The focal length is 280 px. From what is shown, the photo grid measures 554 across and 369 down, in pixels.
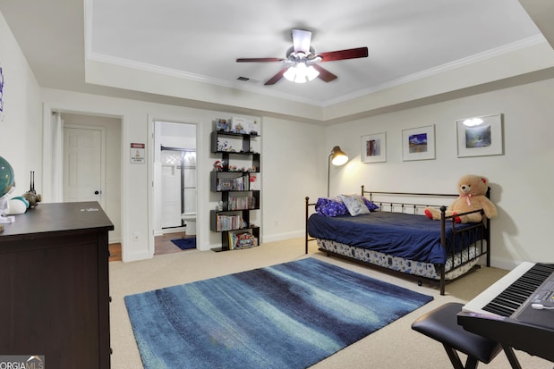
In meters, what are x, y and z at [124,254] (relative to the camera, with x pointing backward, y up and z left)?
(-3.75, -0.94, 2.05)

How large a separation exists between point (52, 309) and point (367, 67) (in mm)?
3779

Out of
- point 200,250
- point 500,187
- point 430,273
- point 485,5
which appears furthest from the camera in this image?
point 200,250

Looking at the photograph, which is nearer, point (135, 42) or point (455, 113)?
point (135, 42)

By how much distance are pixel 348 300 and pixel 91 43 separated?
365 cm

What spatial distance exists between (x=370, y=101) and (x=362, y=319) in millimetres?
3281

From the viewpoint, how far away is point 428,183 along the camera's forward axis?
13.5 feet

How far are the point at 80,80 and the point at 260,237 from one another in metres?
3.35

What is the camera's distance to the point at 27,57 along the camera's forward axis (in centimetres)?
246

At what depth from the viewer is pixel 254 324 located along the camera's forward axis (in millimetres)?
2175

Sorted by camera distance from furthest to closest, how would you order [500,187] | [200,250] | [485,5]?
[200,250], [500,187], [485,5]

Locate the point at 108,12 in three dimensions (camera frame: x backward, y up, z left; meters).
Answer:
(-2.38, 1.47, 1.45)

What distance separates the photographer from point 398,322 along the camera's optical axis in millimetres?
2224

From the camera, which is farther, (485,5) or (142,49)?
(142,49)

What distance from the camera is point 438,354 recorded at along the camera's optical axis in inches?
71.9

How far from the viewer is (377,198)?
4798mm

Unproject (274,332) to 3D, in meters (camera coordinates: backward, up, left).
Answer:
(-2.07, -1.10, 0.02)

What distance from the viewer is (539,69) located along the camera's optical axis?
2854 millimetres

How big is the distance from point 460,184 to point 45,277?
4.06 metres

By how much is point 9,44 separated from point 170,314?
236cm

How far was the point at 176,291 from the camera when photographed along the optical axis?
2.78m

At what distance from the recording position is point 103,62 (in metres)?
3.23

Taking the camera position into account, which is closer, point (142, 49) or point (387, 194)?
point (142, 49)
